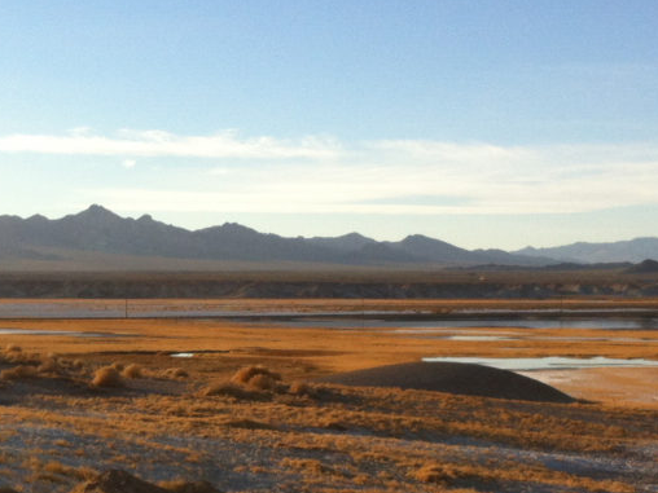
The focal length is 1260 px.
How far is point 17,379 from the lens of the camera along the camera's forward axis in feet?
122

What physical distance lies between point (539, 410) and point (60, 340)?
43326mm

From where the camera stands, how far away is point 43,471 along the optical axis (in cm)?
2042

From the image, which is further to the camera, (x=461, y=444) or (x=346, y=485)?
(x=461, y=444)

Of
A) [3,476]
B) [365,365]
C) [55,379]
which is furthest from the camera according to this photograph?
[365,365]

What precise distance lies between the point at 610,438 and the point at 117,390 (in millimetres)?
14496

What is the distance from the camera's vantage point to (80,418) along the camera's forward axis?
2818cm

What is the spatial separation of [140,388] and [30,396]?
5.40 m

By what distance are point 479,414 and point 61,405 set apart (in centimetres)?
1225

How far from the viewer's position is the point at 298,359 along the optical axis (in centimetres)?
6392

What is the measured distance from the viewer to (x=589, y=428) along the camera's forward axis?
116 feet

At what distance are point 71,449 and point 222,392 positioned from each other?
1595 cm

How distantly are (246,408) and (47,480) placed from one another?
1508 centimetres

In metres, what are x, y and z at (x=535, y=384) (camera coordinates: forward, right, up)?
(46.82, 7.74, -5.19)

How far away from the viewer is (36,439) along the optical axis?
930 inches

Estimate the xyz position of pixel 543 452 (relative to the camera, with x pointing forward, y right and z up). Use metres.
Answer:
(30.11, 5.18, -4.98)

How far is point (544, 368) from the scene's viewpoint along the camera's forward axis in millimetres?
61311

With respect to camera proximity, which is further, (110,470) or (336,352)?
(336,352)

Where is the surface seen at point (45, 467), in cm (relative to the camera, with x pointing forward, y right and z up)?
(2074, -458, -360)

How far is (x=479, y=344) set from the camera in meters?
78.5

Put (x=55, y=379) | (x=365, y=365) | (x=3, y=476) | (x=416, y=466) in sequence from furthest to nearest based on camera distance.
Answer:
(x=365, y=365) > (x=55, y=379) > (x=416, y=466) > (x=3, y=476)

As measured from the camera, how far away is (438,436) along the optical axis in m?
32.4
